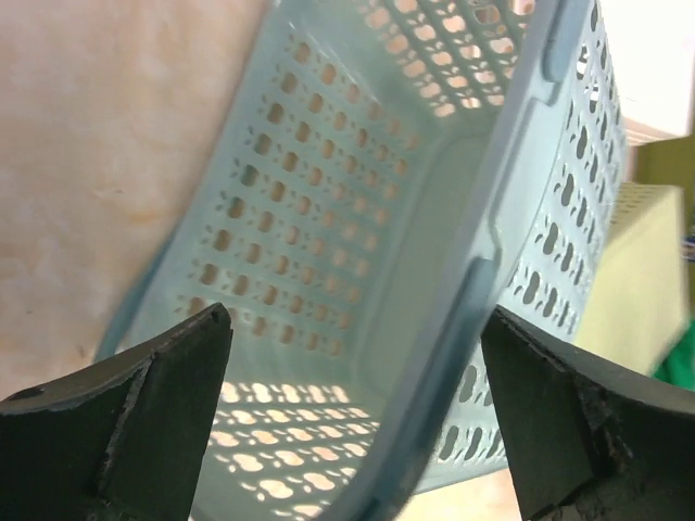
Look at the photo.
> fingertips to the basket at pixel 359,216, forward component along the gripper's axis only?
16 cm
